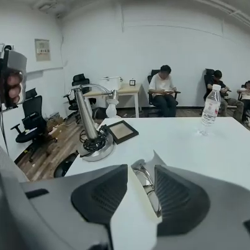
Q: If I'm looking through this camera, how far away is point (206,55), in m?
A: Estimated at 1.419m.
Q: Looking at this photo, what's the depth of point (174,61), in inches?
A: I'd estimate 69.2in.
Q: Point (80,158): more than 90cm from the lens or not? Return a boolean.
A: False
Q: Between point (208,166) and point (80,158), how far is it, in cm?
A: My estimate is 46.1cm.
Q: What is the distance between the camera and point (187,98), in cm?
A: I'd estimate 210.2cm.
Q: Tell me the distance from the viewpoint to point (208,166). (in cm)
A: Close to 21.8cm.
